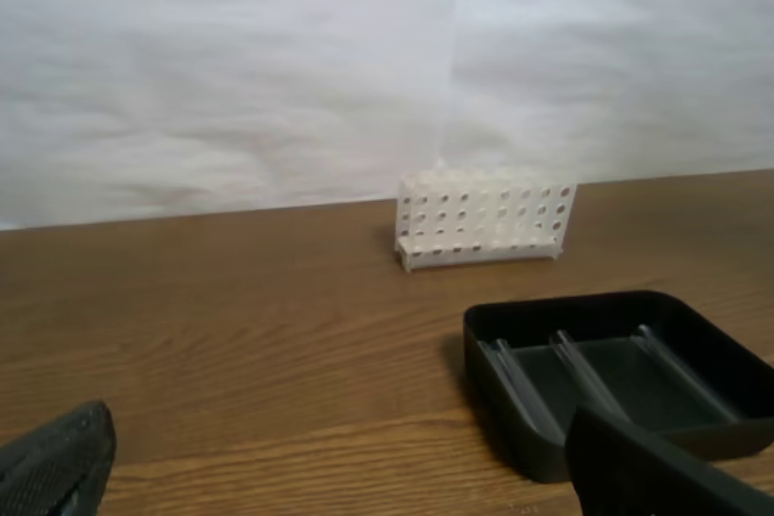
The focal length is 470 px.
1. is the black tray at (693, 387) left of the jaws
no
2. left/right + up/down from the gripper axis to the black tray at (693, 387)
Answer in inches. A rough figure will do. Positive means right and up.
10, -6
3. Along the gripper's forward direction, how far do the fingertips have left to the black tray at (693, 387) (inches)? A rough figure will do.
8
